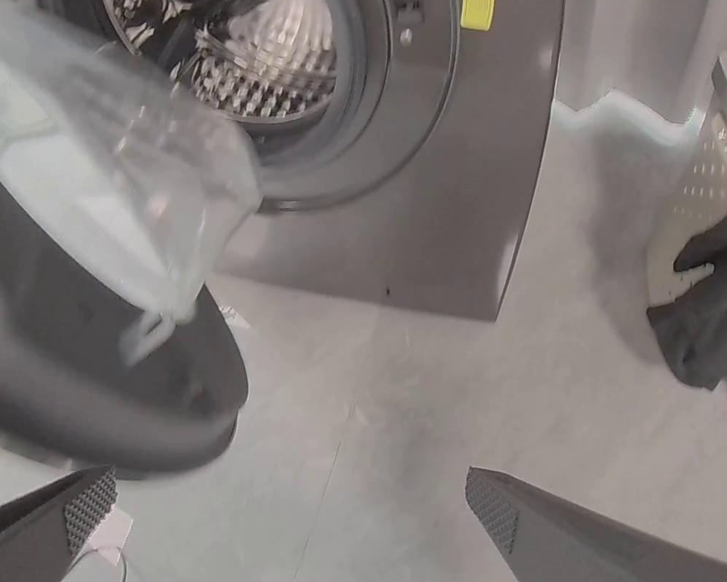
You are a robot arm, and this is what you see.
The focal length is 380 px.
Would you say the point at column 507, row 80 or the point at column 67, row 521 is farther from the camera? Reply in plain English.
The point at column 507, row 80 is farther.

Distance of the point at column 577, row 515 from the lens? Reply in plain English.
7.6 centimeters, roughly.

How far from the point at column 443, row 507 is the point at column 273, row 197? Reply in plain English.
They're about 46.7 centimeters apart.

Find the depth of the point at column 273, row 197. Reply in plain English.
That's 44.3 centimeters.

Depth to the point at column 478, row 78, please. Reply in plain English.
Estimated at 25.0 centimeters.

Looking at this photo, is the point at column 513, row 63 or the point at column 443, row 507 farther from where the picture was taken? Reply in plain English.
Farther: the point at column 443, row 507

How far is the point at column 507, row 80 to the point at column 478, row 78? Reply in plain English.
The distance is about 2.0 centimeters.

